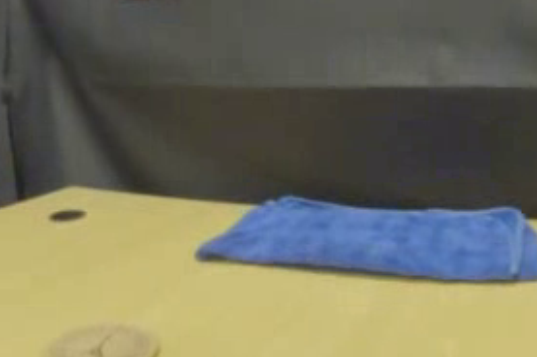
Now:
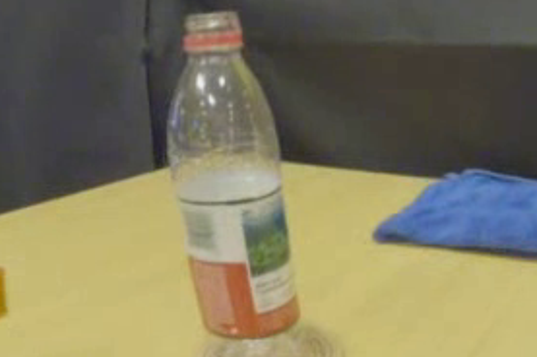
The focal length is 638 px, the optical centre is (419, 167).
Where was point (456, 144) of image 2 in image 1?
[275, 174]
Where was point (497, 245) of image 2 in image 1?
[293, 263]
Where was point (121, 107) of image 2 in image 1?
out of view
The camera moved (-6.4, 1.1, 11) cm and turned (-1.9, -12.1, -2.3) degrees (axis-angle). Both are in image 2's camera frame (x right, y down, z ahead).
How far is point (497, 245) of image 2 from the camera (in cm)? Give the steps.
Match in image 1: (293, 263)
Lens distortion: too large to triangulate
Estimated depth ≈ 54.5 cm
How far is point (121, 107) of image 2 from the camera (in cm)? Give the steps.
Match in image 1: out of view, so can't triangulate
Estimated depth ≈ 121.6 cm
